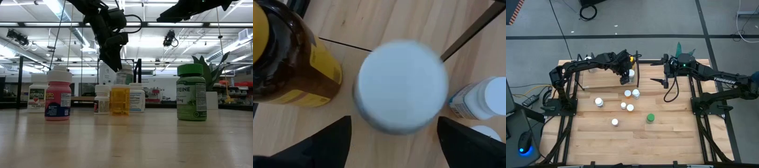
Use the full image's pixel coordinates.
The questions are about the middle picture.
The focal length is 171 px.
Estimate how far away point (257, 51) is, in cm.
8.8
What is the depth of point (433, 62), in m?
0.095
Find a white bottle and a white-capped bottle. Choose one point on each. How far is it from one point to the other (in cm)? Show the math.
White bottle: at (486, 100), depth ~ 16.8 cm
White-capped bottle: at (402, 86), depth ~ 9.2 cm
Difference across the image ~ 9.3 cm
Depth difference = 16.8 - 9.2 = 7.6 cm
Distance = sqrt(difference across the image**2 + depth difference**2) = sqrt(9.3**2 + 7.6**2) = 12.0 cm
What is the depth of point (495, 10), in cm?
8.6
